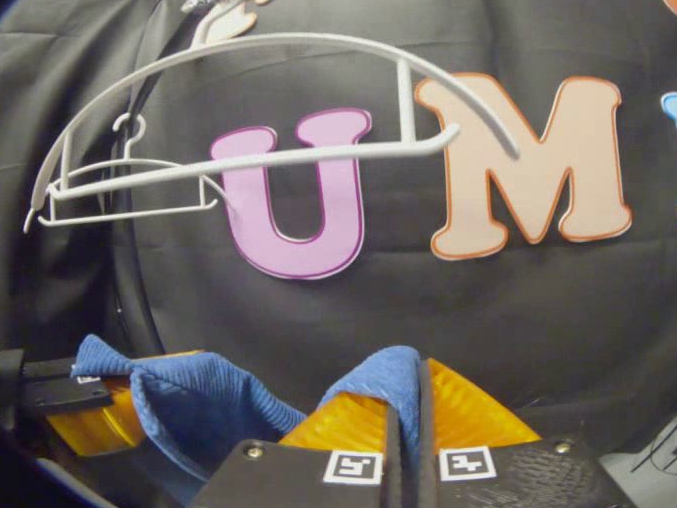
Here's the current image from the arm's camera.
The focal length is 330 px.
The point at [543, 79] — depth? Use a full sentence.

Along the camera's viewing axis, the point at [543, 79] is 33.9 cm out.

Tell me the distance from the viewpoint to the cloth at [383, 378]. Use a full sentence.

Judging by eye, the cloth at [383, 378] is 11.0 cm from the camera.

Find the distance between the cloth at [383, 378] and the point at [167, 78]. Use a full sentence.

Measured in 3D, the distance from the cloth at [383, 378] to the point at [167, 78] is 67.4 cm.

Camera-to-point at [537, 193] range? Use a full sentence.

Judging by eye, the point at [537, 193] is 36.8 cm from the camera.

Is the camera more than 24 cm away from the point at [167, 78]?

yep

